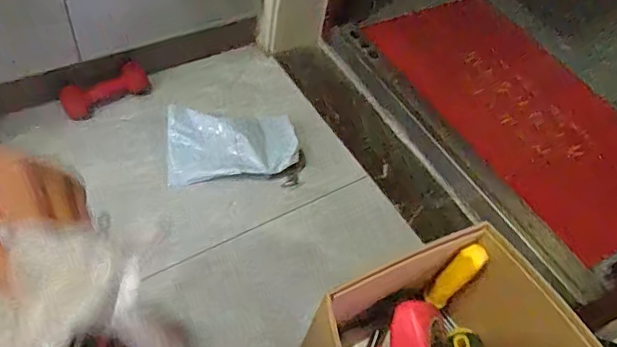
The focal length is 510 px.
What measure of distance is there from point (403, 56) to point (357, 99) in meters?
0.347

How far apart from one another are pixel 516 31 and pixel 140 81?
3.089 ft

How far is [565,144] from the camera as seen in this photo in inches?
50.56

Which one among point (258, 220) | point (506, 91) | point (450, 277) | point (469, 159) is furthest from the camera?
point (506, 91)

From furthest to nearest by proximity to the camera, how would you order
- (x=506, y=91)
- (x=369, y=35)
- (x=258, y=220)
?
(x=369, y=35), (x=506, y=91), (x=258, y=220)

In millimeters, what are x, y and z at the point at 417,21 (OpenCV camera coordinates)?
(310, -433, 1469)

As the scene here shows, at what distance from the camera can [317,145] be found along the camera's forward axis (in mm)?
1196

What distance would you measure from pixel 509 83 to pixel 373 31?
418 mm

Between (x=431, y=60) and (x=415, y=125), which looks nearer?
(x=415, y=125)

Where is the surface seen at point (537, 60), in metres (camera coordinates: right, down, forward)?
(0.581, -0.287, 1.316)

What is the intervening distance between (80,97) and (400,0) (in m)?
0.859

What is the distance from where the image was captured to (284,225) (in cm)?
100.7

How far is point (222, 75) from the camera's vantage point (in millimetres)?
1281

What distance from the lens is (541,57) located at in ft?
4.223

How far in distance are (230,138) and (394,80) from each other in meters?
0.446

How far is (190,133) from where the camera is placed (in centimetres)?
105.1

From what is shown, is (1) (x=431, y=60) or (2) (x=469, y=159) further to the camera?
(1) (x=431, y=60)

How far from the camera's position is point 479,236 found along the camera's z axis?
364 millimetres

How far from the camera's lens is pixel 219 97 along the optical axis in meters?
1.264

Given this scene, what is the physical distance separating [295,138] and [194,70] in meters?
0.379

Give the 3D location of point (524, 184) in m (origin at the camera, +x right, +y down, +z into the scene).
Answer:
(0.573, 0.028, 1.371)

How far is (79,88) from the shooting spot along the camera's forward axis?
1.116 meters
